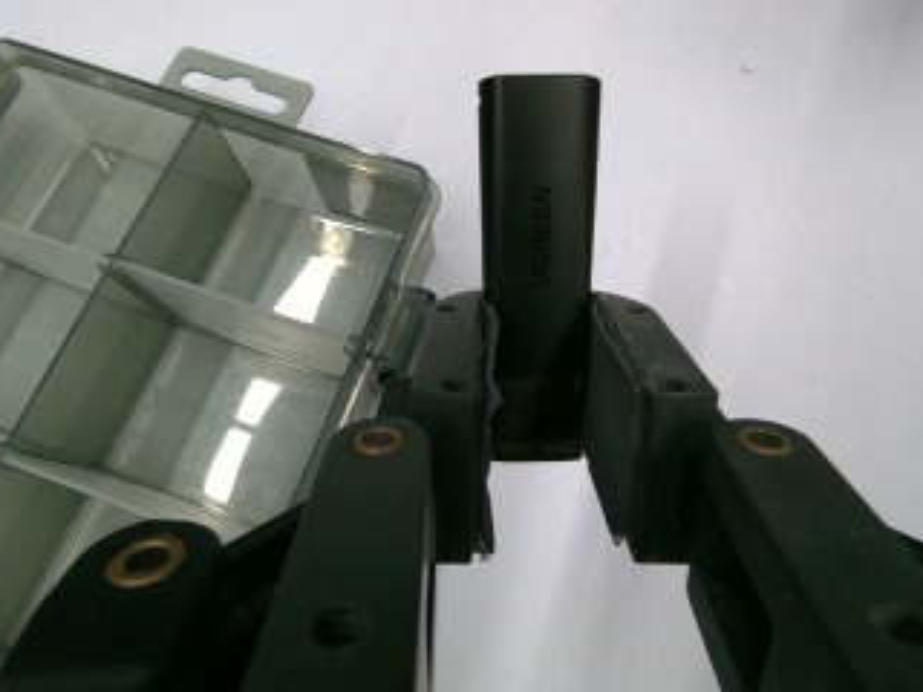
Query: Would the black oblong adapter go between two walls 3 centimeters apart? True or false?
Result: true
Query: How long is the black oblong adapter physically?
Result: ~5.9 centimeters
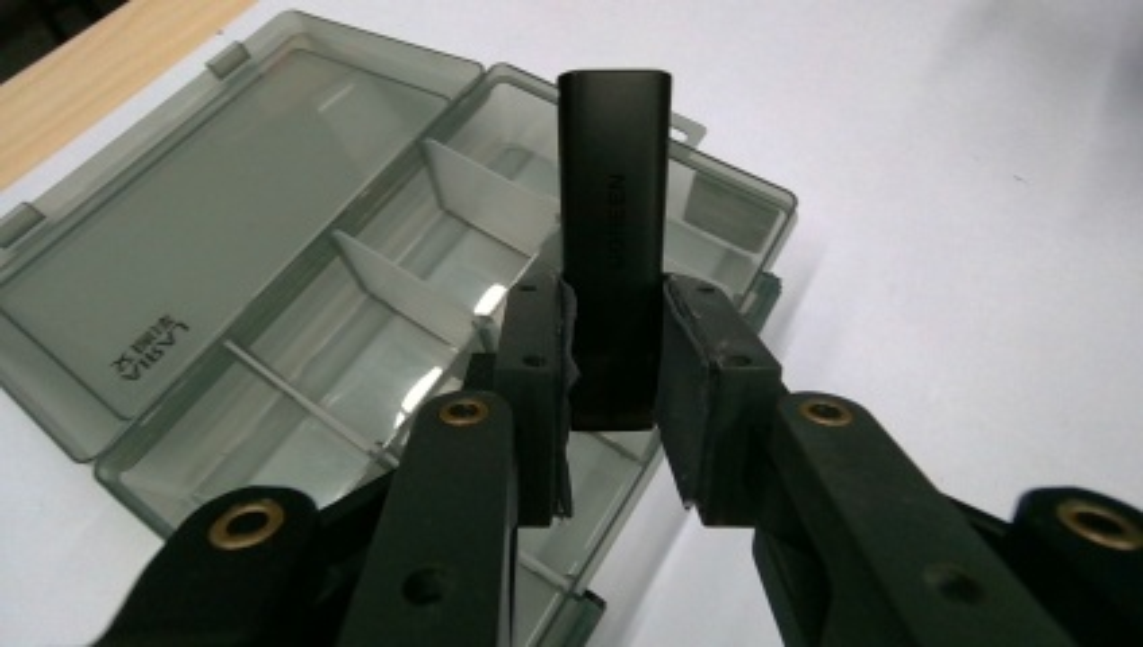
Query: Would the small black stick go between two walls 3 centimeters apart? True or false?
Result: true
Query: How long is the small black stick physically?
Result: ~6.5 centimeters
